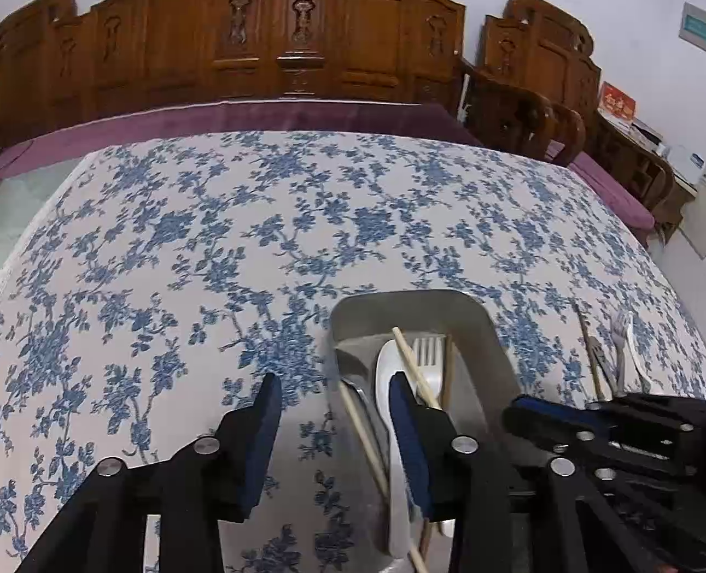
Question: What's the z-distance of the spot at <184, 68> from the camera?
Answer: 87.2 cm

Question: What's the z-distance of the spot at <612, 219> from the camera?
Answer: 54.7 cm

Question: What's the z-distance of the spot at <285, 127> from the camera?
Answer: 81.3 cm

